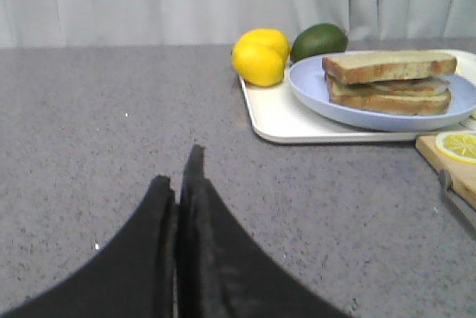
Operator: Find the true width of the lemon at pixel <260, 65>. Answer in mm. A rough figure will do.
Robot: 73 millimeters
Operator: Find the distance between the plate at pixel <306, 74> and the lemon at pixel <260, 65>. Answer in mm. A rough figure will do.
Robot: 67 millimeters
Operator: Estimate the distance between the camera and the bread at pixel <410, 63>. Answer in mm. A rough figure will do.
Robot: 526 millimeters
